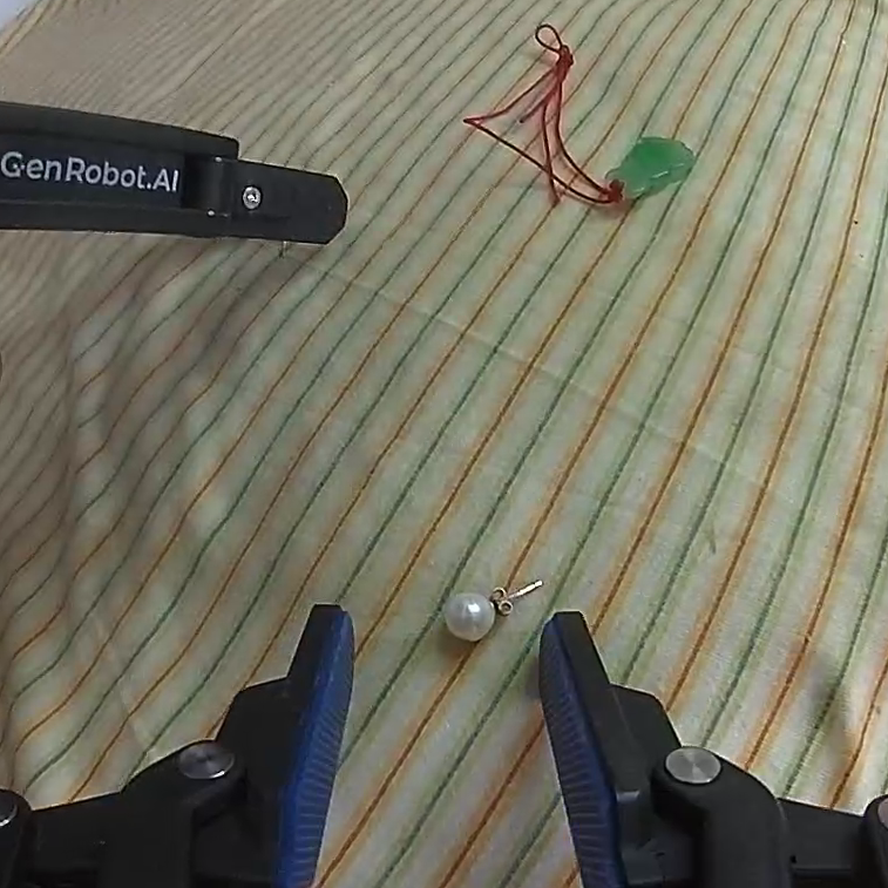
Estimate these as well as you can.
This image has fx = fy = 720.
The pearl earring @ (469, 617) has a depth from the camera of 12.8 cm.
